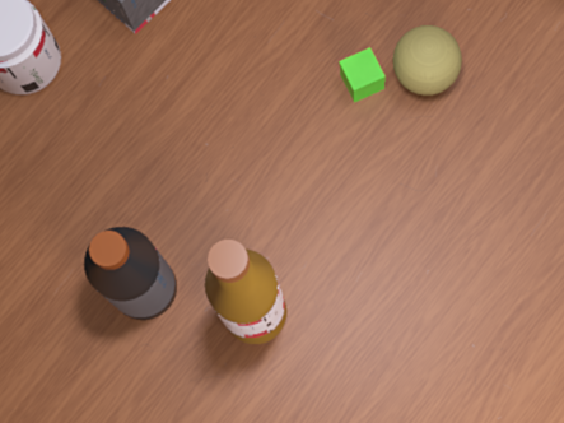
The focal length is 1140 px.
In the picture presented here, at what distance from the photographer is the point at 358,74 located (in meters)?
1.101

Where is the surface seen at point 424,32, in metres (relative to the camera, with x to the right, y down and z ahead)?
(0.135, -0.170, 1.076)

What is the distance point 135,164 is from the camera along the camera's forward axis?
1.127 m

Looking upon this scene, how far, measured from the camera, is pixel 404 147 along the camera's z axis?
1.113 meters

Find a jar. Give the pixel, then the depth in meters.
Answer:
(10, 41), 1.066 meters

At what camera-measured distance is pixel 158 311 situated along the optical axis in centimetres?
106.9

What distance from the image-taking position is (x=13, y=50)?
1.064 meters

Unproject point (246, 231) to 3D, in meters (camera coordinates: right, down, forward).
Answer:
(-0.034, 0.019, 1.102)

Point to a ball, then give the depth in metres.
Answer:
[427, 60], 1.067 metres

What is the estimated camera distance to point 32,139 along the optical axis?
114.1cm

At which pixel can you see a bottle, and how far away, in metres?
(245, 292), 0.907 metres

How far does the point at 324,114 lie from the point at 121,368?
315mm

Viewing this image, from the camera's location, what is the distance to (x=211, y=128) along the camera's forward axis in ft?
3.713

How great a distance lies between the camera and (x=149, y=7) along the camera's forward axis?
3.756 ft
